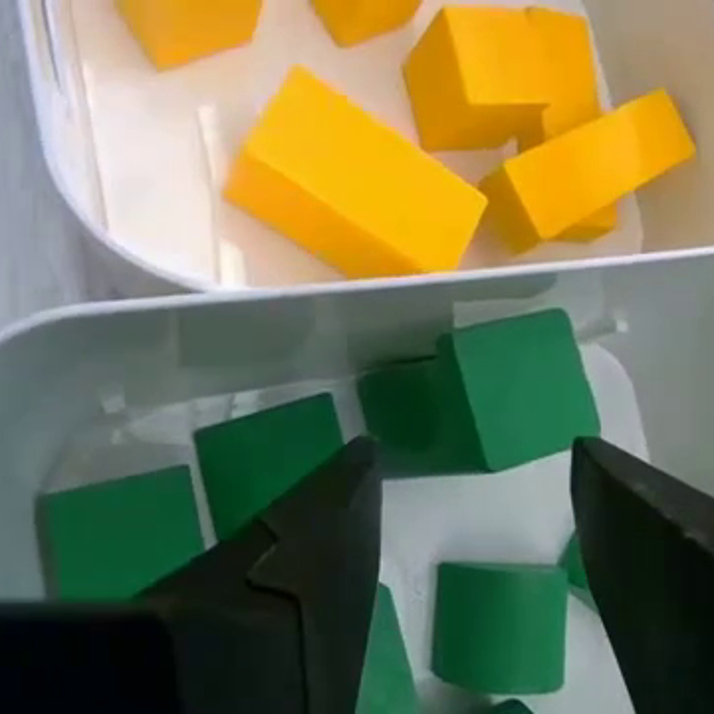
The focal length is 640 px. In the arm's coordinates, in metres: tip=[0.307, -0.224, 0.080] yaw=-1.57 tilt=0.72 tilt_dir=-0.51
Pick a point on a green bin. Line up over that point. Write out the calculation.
Green bin: at (16, 387)
Going straight down, the gripper lands at: (343, 485)
Offset right in the image ≈ -0.071 m
Offset up in the image ≈ 0.010 m
Image right, in the arm's axes = (cos(yaw), sin(yaw)) = (cos(-1.57), sin(-1.57)) = (0.001, -1.000)
Image up, in the arm's axes = (-sin(yaw), cos(yaw)) = (1.000, 0.001)
Move = offset right × image right + offset up × image up = -0.071 × (0.001, -1.000) + 0.010 × (1.000, 0.001) = (0.010, 0.071) m
Target = tip + move = (0.307, -0.224) + (0.010, 0.071) = (0.317, -0.153) m
Length of the move = √(0.010² + 0.071²) = 0.072 m
Lined up before moving (within 0.02 m)? 0.072 ≥ 0.02, so no
